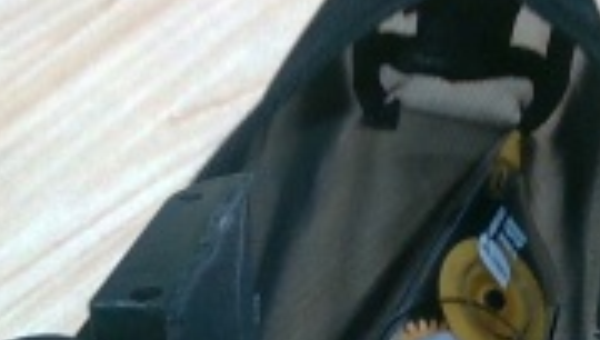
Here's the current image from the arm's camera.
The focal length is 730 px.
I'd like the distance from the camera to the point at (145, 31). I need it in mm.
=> 255 mm.
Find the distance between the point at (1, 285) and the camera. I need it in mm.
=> Maybe 203 mm.
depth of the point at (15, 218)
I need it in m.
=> Looks like 0.215 m.
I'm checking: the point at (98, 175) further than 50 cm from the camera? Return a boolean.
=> False
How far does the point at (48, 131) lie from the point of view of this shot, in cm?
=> Maybe 23.3 cm.
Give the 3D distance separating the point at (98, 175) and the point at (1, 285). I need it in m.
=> approx 0.041 m
